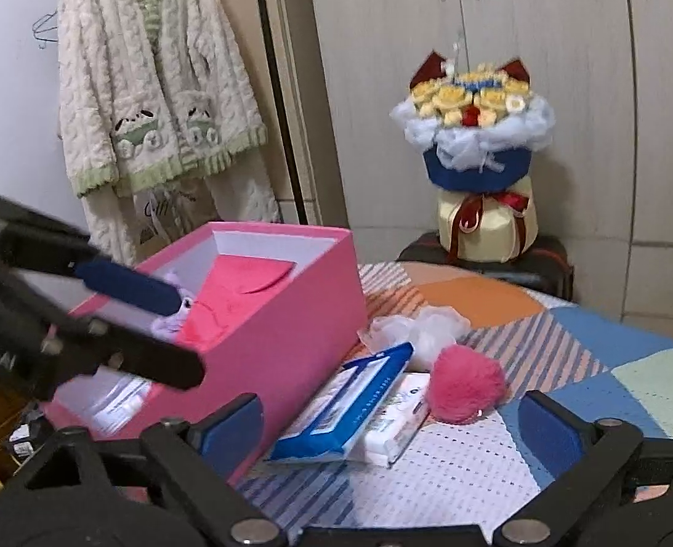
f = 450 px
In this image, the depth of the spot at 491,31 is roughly 82.6 cm.
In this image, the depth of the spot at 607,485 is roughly 6.0 cm.
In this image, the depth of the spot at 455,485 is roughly 28.7 cm.
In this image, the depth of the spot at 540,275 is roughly 80.6 cm.
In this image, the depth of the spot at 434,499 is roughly 28.1 cm.
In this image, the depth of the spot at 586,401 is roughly 32.7 cm.
